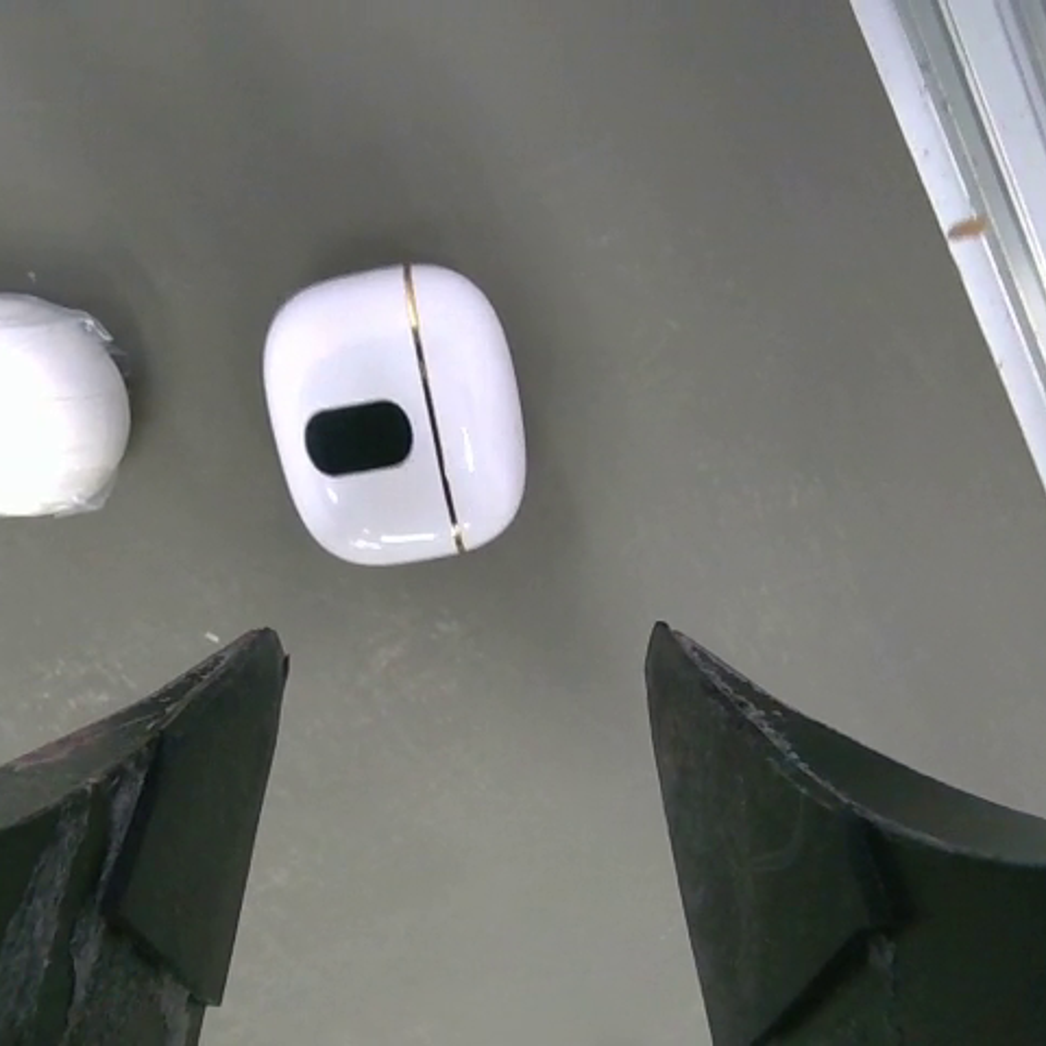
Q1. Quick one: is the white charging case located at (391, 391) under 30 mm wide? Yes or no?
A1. no

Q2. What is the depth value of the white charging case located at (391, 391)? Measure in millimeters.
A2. 145

